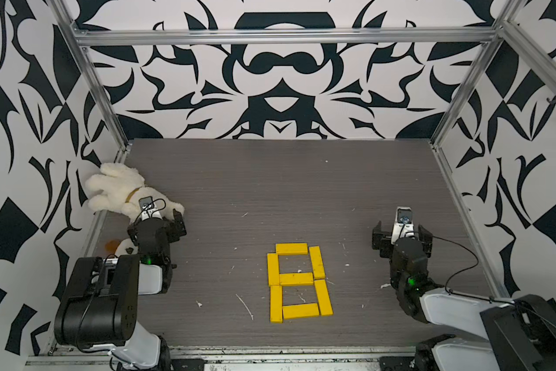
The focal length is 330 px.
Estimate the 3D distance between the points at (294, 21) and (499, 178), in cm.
73.5
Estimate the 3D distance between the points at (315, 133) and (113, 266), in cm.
89.1
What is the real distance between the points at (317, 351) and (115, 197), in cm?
69.7
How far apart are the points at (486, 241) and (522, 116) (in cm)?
39.0
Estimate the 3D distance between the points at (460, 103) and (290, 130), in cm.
58.1
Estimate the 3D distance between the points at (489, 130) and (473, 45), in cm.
25.6
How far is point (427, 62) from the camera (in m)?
1.03
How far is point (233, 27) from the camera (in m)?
0.94
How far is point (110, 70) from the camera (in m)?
1.04
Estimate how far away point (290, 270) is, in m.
0.92
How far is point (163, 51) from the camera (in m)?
0.99
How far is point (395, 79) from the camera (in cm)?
108.2
